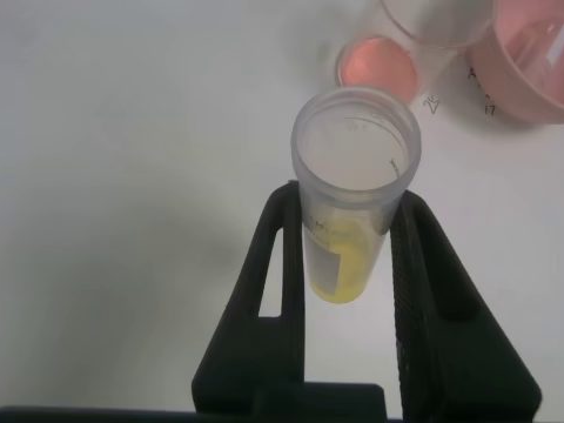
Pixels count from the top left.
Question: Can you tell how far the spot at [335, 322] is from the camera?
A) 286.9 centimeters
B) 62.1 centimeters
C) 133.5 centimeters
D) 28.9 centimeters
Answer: D

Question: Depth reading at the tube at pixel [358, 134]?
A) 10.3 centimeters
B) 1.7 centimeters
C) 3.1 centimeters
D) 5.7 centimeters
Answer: A

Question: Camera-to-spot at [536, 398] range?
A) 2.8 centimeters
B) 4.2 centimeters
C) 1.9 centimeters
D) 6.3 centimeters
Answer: D

